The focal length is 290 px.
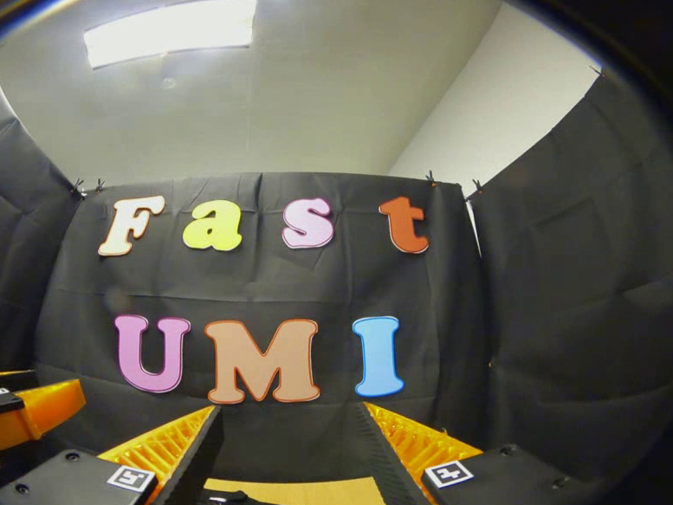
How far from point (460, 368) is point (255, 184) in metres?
1.124

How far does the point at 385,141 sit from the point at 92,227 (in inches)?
87.46

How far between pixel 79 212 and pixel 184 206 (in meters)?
0.569

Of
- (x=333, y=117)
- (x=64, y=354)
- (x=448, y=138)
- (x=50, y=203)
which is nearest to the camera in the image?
(x=64, y=354)

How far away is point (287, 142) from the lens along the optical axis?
217.0 cm

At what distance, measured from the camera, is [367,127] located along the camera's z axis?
2126mm

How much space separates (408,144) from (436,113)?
49.2cm

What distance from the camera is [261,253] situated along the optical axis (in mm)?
971

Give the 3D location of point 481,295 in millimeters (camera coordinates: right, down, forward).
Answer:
(583, 162, 1025)

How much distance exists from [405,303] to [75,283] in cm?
125.1

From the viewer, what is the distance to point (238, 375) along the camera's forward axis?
74.2 cm

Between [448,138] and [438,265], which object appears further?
[448,138]

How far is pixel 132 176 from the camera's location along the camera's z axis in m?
2.031

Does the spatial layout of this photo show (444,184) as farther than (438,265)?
Yes

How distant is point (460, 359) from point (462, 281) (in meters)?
0.321

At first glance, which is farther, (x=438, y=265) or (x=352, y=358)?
(x=438, y=265)

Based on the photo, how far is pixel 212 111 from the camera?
5.644 feet

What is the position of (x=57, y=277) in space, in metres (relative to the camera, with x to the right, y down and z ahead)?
(-1.110, 0.045, 0.736)

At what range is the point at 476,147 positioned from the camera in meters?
1.434

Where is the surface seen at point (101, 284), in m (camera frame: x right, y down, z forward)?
(-0.845, 0.091, 0.776)

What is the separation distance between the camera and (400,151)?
7.896 ft

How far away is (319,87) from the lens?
5.628 ft

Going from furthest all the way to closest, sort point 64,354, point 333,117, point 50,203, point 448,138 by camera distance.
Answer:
point 333,117
point 448,138
point 50,203
point 64,354
